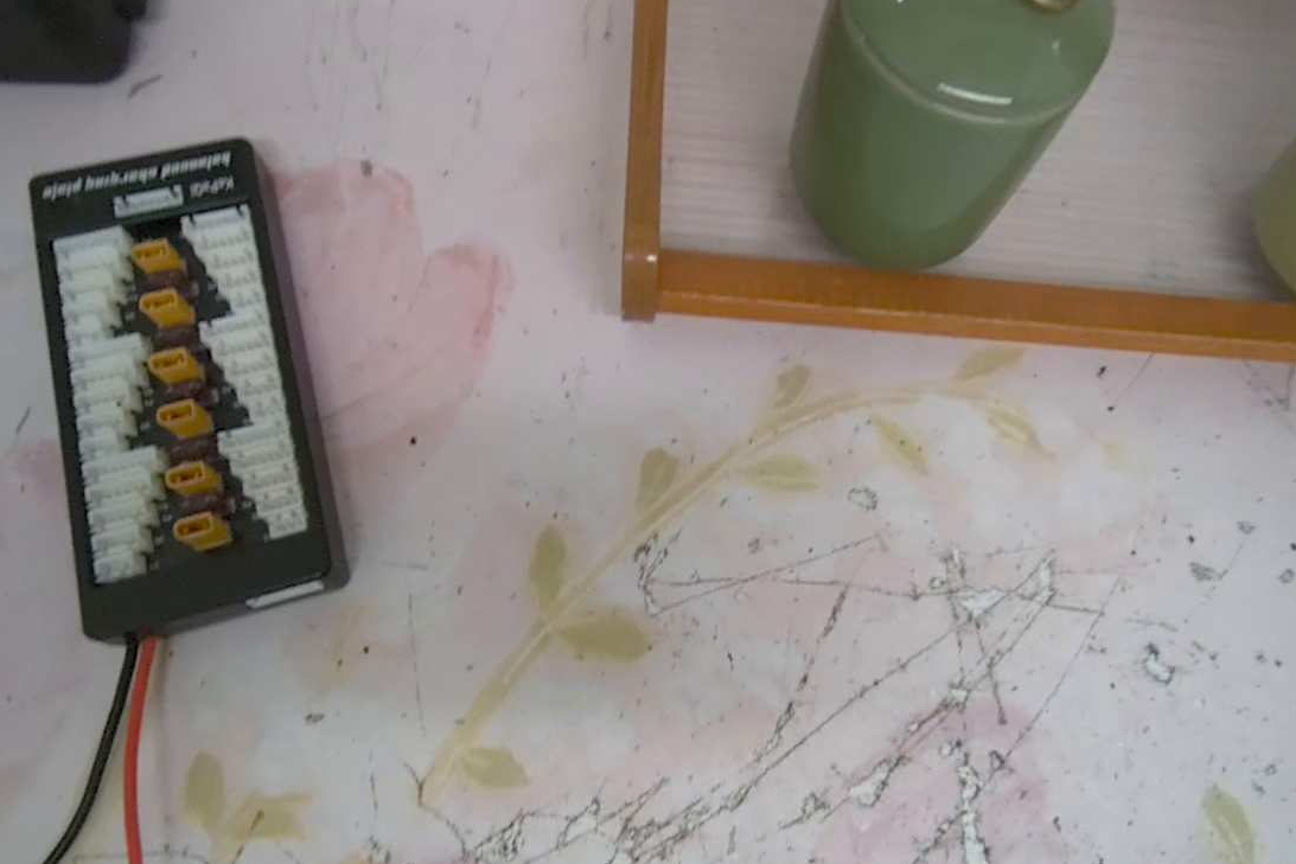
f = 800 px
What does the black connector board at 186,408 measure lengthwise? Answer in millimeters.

143 mm

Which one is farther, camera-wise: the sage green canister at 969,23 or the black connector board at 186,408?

the black connector board

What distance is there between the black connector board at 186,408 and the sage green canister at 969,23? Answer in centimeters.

23.6 cm

